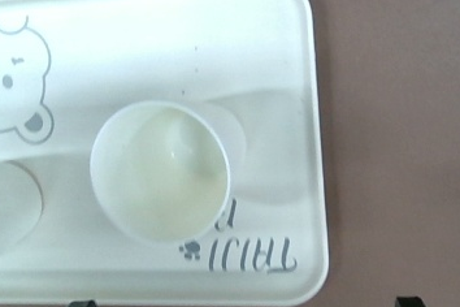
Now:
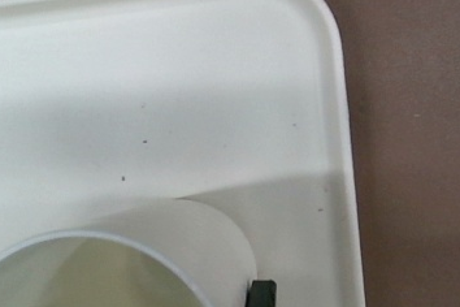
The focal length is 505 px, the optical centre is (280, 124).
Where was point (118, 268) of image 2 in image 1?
[180, 146]
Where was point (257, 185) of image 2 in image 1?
[263, 97]
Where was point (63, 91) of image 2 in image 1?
[147, 39]
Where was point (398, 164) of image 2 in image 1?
[345, 87]
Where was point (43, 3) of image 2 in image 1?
out of view
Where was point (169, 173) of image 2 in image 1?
[211, 89]
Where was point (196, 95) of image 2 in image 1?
[228, 43]
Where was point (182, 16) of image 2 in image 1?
out of view
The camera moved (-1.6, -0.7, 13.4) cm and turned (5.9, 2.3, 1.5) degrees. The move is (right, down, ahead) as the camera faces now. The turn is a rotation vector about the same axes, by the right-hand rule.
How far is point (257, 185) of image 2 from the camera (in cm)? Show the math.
In image 1: (263, 97)
Lens distortion: small
Without the rotation = (263, 97) rotated by (-5.9, -2.3, -1.5) degrees = (243, 150)
Shift in y = 150 - 185 = -35 px
Pixels from centre = 150 - 124 = 26 px
Depth = (focal length * move down - pixels from centre * move ahead) / shift = (505 * (-0.7) - 26 * 13.4) / (-35) = (-353.5 - 348.4) / (-35) = -701.9 / (-35) = 20.1 cm
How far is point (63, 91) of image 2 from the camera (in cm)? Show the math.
In image 1: (147, 39)
Lens distortion: small
Without the rotation = (147, 39) rotated by (-5.9, -2.3, -1.5) degrees = (125, 95)
Shift in x = 125 - 63 = 62 px
Pixels from centre = 125 - 280 = -155 px
Depth = (focal length * move right - pixels from centre * move ahead) / shift = (505 * (-1.6) - (-155) * 13.4) / 62 = (-808 - (-2077)) / 62 = 1269 / 62 = 20.5 cm
